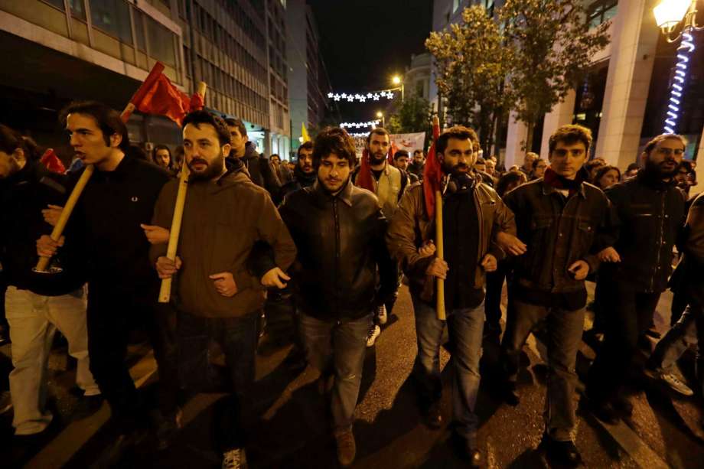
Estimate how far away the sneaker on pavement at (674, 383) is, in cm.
338.7
